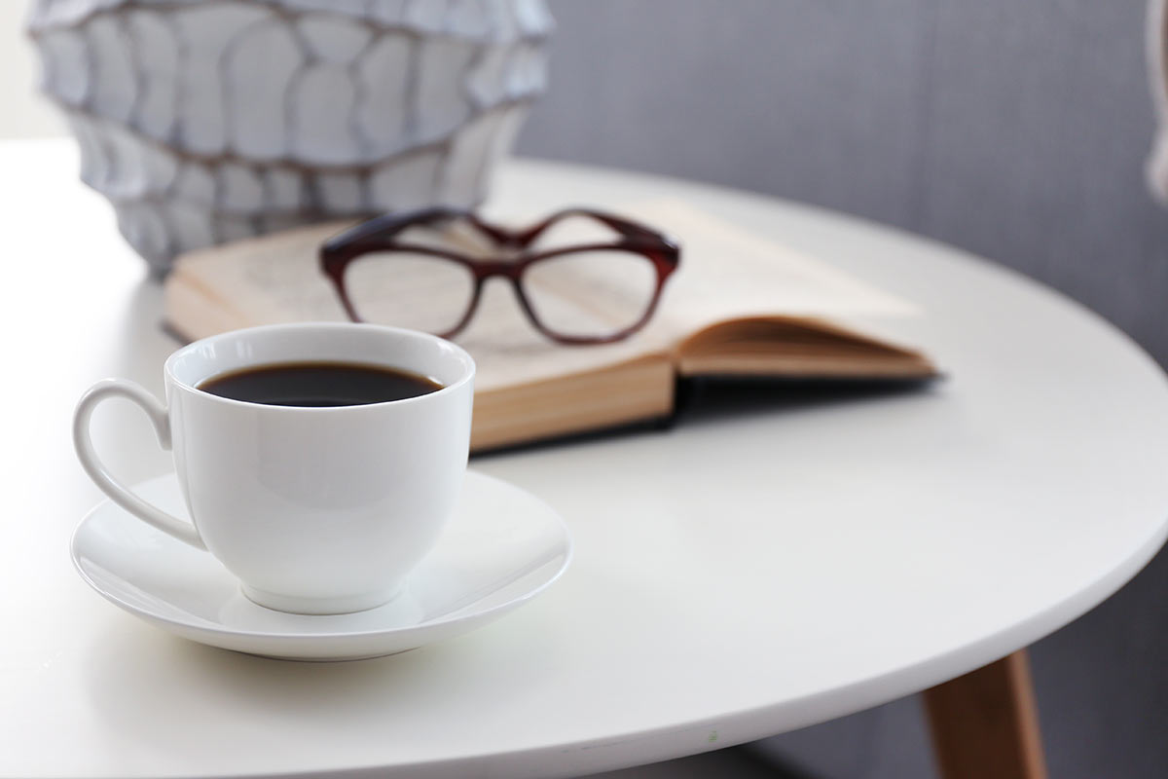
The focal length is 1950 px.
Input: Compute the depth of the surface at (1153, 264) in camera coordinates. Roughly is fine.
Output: 1.02 m, roughly.
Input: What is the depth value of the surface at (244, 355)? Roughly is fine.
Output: Estimated at 0.57 m.
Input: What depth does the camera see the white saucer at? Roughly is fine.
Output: 0.55 m, roughly.
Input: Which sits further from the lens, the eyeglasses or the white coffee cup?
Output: Looks like the eyeglasses.
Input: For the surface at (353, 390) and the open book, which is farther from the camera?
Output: The open book, I'd say.
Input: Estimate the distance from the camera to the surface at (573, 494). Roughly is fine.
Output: 0.66 m or so.
